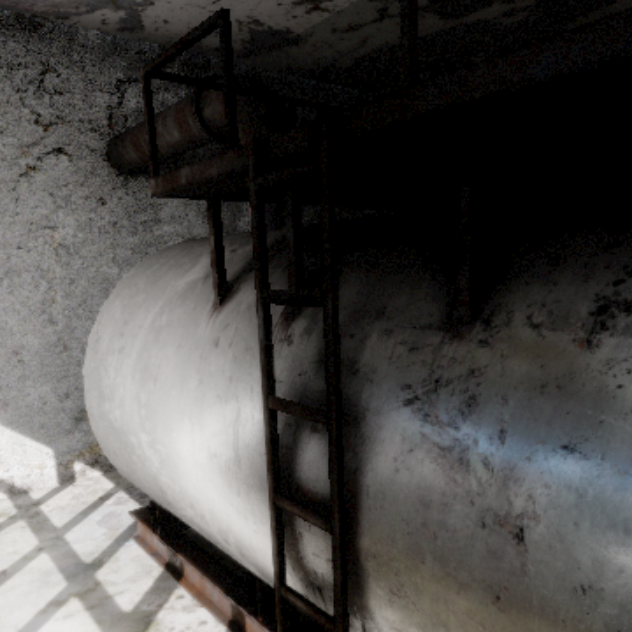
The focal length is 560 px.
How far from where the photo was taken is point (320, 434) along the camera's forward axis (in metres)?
3.12

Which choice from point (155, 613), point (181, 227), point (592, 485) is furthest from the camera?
point (181, 227)

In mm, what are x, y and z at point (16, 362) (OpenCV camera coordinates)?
(-4498, 782, 8668)

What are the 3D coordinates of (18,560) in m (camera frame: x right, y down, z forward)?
(-3.57, 2.98, 6.55)

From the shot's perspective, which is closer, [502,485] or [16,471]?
[502,485]

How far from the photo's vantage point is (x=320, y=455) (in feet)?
10.1

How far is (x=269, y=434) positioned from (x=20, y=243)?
7024 millimetres

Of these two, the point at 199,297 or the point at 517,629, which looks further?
the point at 199,297

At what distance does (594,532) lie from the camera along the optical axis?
186cm

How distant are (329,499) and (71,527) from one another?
19.2 feet

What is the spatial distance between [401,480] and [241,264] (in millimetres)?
2815

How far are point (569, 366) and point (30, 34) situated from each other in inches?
366

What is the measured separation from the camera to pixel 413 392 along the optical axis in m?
2.69

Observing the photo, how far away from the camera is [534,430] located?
7.04ft

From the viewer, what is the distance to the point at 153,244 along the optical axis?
994cm

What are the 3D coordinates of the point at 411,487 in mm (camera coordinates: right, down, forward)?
(452, 818, 2532)

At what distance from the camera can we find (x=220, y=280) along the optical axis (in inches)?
182

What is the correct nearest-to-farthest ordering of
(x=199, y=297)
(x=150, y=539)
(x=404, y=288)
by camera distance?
(x=404, y=288)
(x=199, y=297)
(x=150, y=539)

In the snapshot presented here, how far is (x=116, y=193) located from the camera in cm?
956

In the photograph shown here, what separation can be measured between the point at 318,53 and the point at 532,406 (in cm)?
956

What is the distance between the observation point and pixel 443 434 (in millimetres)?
2467

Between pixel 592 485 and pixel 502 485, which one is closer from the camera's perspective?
pixel 592 485

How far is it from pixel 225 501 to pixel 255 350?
1.16 meters
